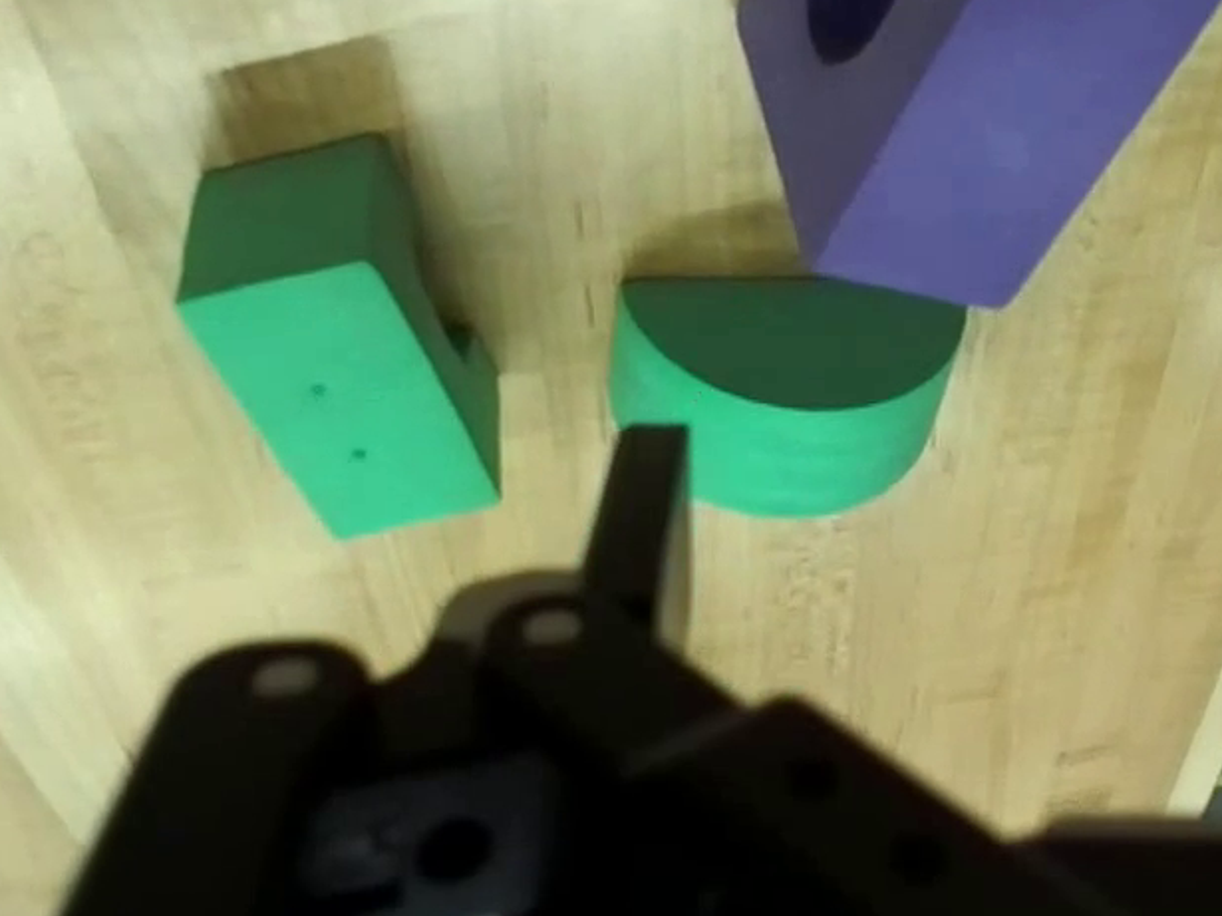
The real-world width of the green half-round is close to 0.074 meters.
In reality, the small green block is 0.040 meters wide.
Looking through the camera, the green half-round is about 0.305 meters away.
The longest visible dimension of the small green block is 0.081 meters.
